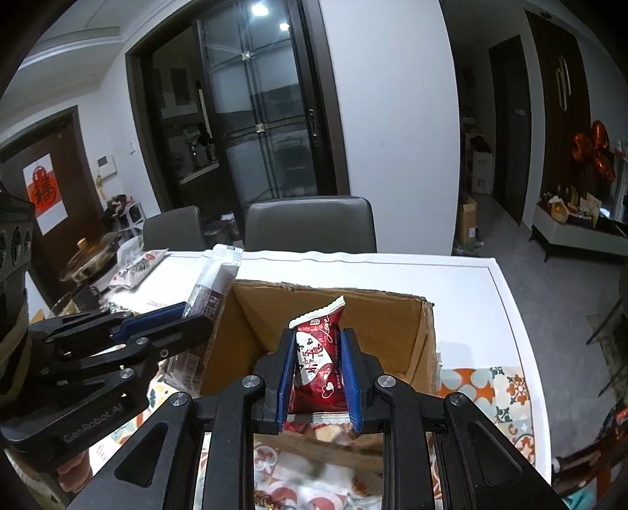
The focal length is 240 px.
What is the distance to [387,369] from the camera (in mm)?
294

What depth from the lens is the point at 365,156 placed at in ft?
3.67

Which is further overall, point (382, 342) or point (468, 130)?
point (468, 130)

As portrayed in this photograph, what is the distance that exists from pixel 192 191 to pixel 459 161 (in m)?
2.15

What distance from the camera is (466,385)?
26.2 cm

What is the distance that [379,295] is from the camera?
0.23 m

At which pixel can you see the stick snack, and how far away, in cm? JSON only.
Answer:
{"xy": [214, 281], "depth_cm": 14.7}

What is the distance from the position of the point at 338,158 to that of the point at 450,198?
632 millimetres

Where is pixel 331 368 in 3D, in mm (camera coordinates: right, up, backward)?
(6, -44, -103)

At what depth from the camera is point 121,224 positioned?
1.58 meters

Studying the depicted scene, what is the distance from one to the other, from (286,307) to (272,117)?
1.33m

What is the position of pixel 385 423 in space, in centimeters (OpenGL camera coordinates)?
(2.2, -5.0, -6.5)

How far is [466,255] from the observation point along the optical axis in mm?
1300

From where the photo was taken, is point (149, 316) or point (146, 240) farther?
point (146, 240)

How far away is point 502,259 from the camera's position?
153.7cm

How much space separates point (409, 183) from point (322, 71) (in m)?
0.73

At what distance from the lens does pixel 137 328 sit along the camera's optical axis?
0.389 ft

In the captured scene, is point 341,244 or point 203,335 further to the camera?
point 341,244
